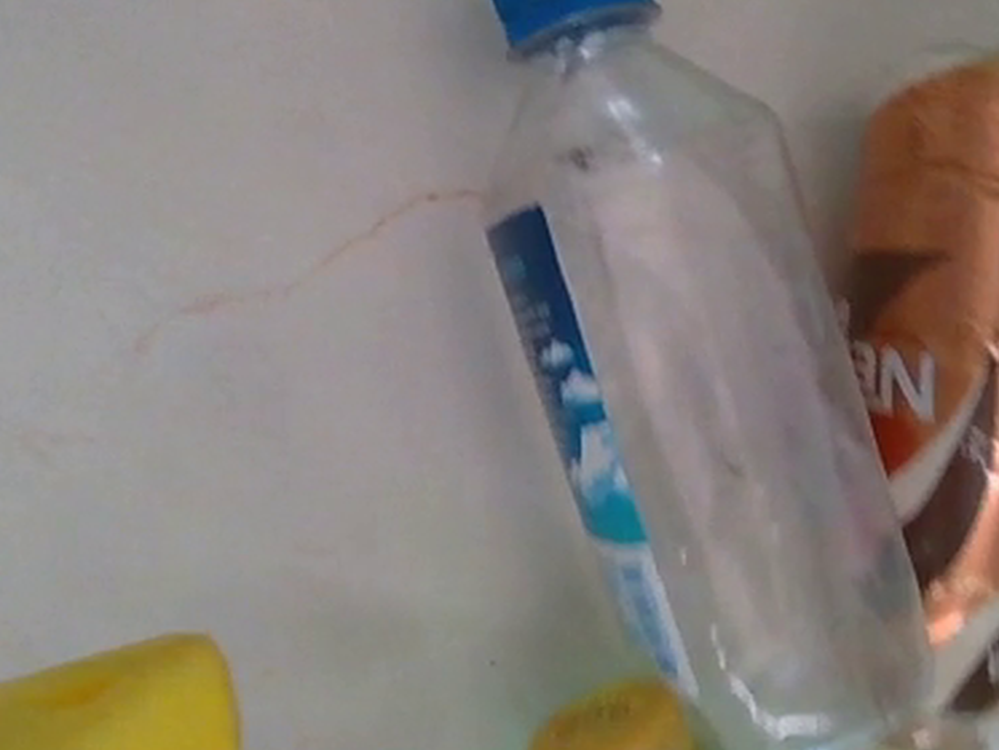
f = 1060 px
Suppose the planner mirrors the frame horizontally. Which side, right or left, holds the orange-and-brown-labelled bottle seen at (x=997, y=328)?
Left.
If the orange-and-brown-labelled bottle seen at (x=997, y=328) gets towed away from the middle of the image, which side goes first, right or left?
Right.
